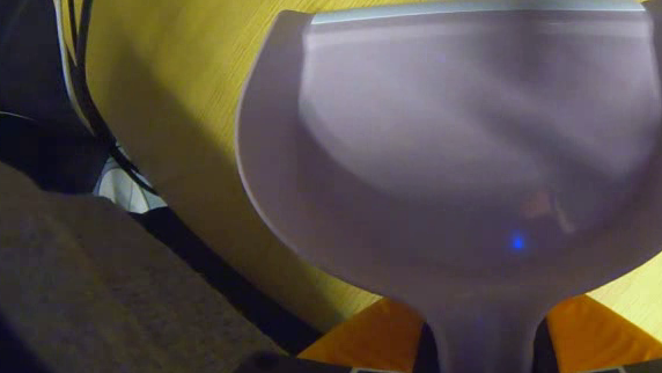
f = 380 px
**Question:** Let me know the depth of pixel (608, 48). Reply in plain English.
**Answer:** 130 millimetres from the camera.

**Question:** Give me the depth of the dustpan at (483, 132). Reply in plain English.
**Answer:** 165 millimetres.

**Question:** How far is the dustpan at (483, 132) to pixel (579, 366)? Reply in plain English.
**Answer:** It's about 129 millimetres.

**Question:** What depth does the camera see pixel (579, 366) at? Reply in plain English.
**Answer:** 73 millimetres, roughly.

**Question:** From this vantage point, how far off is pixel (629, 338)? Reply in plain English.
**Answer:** Pixel (629, 338) sits about 75 millimetres away.

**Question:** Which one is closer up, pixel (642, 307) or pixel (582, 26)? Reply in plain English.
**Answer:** Pixel (582, 26) is closest.

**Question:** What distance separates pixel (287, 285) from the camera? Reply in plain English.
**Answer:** 265 millimetres from the camera.

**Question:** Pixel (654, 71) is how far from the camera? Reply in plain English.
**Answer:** Around 119 millimetres.

